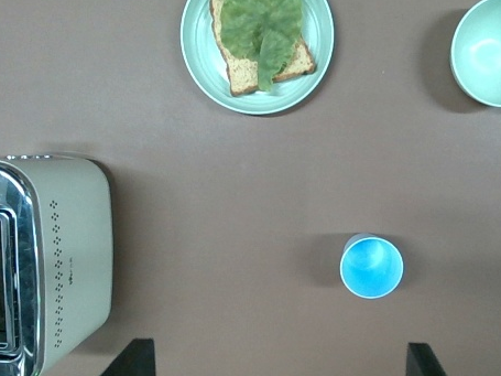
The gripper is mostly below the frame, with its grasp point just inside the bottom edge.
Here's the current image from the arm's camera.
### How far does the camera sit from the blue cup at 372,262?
Looks like 59.1 centimetres.

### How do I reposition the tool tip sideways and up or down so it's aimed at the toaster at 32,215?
Go 27.2 centimetres to the left and 2.7 centimetres up.

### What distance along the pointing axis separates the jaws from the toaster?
That'd be 27.1 centimetres.

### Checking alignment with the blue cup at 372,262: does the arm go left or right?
Confirmed: right.

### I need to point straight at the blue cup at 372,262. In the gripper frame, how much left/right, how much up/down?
The alignment correction needed for the blue cup at 372,262 in the gripper's own frame is 9.8 centimetres to the right and 5.6 centimetres down.

